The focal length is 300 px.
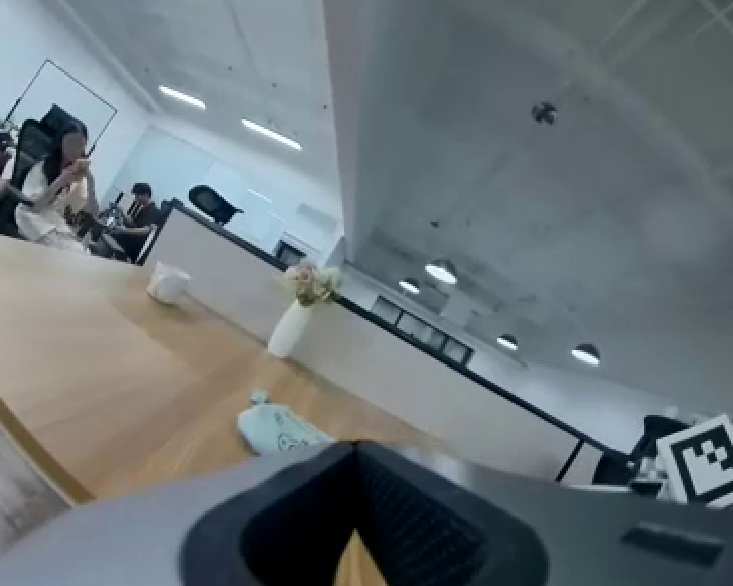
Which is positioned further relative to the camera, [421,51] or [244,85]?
[244,85]

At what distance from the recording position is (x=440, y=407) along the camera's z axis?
3.144ft

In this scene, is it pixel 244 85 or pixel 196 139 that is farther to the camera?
pixel 196 139

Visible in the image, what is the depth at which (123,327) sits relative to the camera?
43.9cm

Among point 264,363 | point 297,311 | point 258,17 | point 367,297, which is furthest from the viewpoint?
point 367,297

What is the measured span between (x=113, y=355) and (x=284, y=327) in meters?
0.53

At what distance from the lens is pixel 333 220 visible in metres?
5.33

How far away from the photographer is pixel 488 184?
378.7 cm

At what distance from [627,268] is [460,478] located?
4.90m

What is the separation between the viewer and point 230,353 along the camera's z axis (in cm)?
66.1

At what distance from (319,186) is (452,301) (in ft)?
12.91

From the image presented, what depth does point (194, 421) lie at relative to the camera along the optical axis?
340 mm

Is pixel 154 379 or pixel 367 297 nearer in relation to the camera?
pixel 154 379

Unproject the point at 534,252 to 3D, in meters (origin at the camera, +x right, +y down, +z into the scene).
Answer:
(2.635, -0.630, 4.429)

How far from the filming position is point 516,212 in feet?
12.91

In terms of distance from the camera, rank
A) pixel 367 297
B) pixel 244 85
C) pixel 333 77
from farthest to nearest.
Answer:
pixel 367 297
pixel 244 85
pixel 333 77

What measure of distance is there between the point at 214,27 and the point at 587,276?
6288 millimetres

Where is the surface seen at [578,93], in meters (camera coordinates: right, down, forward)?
(1.833, -1.697, 2.038)

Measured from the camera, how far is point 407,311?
23.434ft

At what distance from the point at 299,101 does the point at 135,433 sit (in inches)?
184.82

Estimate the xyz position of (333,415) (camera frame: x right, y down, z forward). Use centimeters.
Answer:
(-7.5, 28.2, 66.3)

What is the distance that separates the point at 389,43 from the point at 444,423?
198.5cm

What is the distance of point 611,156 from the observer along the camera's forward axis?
2.37 m
